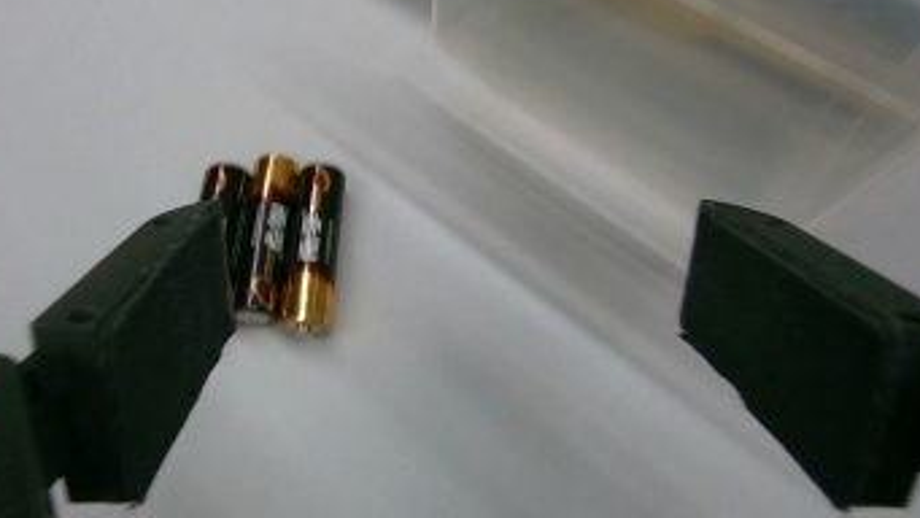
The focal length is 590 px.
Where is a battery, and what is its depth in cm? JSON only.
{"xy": [306, 306], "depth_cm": 15.6}
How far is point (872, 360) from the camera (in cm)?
6.3
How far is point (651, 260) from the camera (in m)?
0.171
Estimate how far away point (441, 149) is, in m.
0.191
